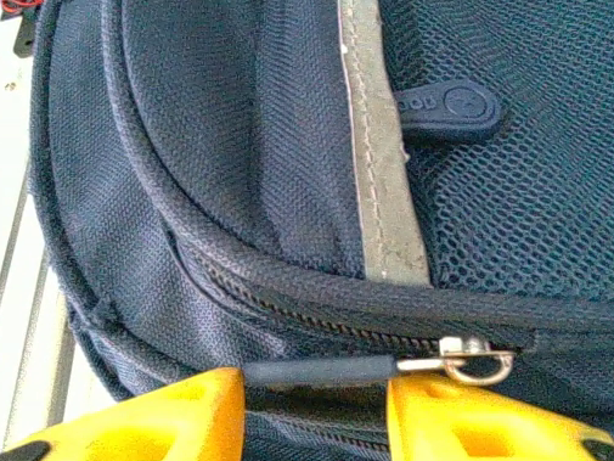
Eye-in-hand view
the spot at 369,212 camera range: 9 centimeters
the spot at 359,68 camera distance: 10 centimeters
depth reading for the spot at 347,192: 9 centimeters
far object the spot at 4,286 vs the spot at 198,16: the spot at 4,286
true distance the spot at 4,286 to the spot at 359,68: 29 centimeters
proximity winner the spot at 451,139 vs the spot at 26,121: the spot at 451,139
